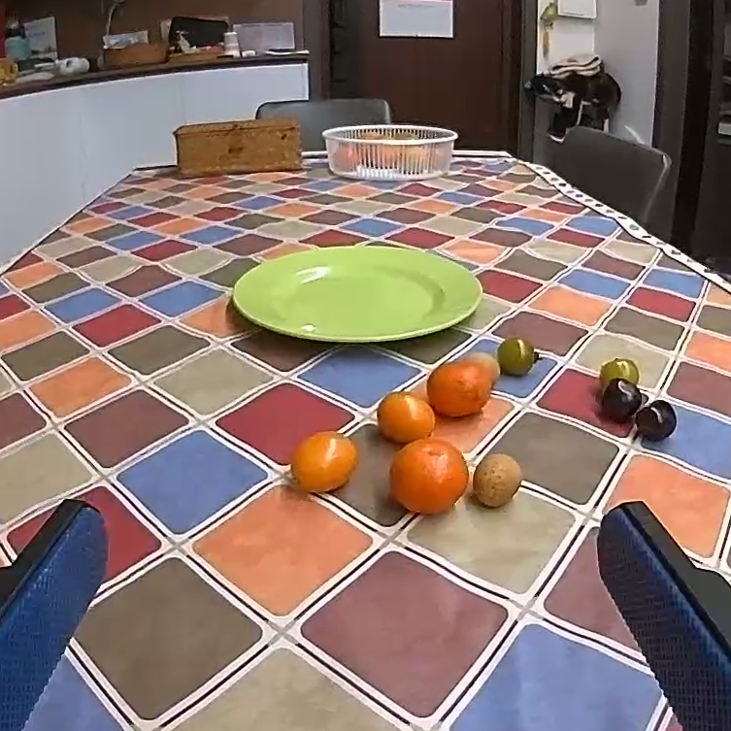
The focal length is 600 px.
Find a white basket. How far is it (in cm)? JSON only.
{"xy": [389, 149], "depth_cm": 102.8}
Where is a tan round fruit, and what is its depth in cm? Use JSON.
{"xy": [496, 480], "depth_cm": 29.4}
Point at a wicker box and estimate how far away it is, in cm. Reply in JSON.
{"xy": [239, 147], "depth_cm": 112.5}
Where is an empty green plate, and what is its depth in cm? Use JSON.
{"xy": [357, 292], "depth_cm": 55.6}
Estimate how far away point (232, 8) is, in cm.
211.8
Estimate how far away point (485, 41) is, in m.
2.427
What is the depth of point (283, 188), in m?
1.008
